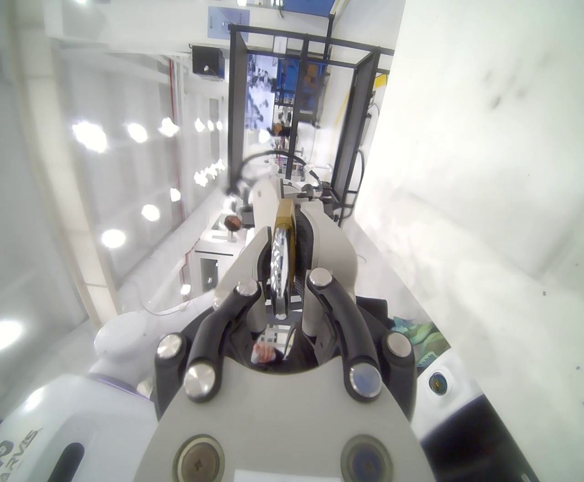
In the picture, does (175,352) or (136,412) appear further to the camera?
(136,412)

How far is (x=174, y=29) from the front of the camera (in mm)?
2903

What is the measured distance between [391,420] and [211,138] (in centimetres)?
604.0

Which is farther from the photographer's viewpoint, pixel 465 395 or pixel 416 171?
pixel 465 395

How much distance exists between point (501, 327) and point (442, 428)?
522mm

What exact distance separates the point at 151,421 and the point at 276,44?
13.247 feet

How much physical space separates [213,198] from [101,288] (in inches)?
122.35

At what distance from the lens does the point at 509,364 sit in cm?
15.6

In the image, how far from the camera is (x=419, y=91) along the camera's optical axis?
30.3 centimetres

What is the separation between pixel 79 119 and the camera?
2898 mm

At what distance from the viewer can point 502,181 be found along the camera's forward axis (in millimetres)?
178

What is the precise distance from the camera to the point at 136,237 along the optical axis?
164.66 inches

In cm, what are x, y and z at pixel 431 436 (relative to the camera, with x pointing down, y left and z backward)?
(49.6, -35.1, -49.5)

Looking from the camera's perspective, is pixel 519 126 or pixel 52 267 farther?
pixel 52 267

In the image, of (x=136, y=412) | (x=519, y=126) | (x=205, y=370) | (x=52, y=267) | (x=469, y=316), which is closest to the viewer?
(x=205, y=370)

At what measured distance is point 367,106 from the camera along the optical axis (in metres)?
1.17

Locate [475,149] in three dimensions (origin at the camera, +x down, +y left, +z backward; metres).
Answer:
(-0.083, -0.185, -0.207)

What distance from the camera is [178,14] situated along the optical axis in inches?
111.90

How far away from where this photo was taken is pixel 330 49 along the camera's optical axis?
3.15m

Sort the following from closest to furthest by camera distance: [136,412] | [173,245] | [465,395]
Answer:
[136,412]
[465,395]
[173,245]

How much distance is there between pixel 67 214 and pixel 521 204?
4520 mm

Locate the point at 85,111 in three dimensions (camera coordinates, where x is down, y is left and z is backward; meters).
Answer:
(-1.754, 2.918, -2.942)

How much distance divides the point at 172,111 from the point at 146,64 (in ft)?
2.87
